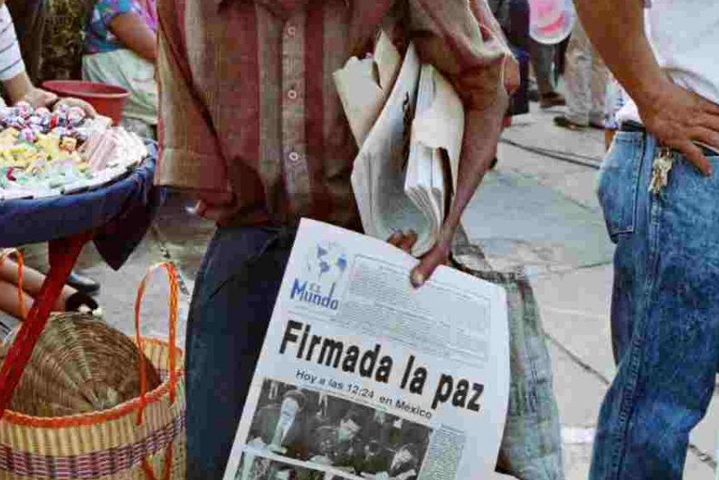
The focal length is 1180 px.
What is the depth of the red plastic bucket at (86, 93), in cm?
496.9
